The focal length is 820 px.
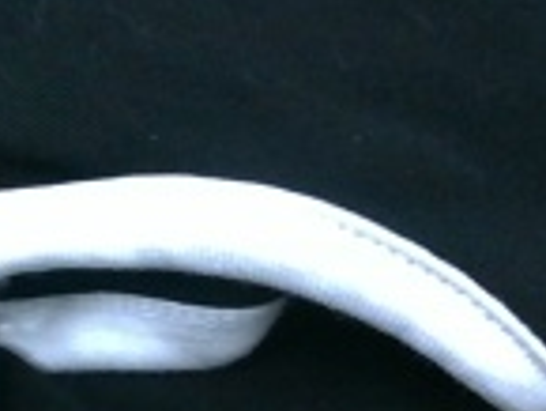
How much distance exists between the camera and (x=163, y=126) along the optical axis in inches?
3.95

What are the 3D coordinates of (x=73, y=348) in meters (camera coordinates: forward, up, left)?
(0.090, -0.016, 0.022)

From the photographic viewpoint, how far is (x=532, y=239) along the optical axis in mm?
94

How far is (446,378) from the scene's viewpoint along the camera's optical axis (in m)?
0.091

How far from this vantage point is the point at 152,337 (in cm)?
9.0

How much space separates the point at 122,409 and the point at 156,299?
0.041 feet

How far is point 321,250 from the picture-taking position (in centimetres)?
8.2

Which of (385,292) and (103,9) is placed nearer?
(385,292)

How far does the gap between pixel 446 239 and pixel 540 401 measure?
21 millimetres

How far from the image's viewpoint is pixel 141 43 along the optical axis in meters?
0.110

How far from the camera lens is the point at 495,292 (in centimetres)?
8.9

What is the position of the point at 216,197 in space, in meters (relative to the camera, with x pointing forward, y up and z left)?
(0.085, 0.001, 0.006)

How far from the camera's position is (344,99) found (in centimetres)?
10.5

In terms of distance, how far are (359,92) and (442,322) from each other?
3.7cm

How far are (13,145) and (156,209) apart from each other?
25 mm

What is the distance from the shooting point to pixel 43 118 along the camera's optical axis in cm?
10.0

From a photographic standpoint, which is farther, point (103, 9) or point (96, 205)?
point (103, 9)

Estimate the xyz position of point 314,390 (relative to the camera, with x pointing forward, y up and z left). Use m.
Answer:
(0.091, -0.021, -0.005)

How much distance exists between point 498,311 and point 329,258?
0.059 ft

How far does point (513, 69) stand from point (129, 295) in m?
0.059
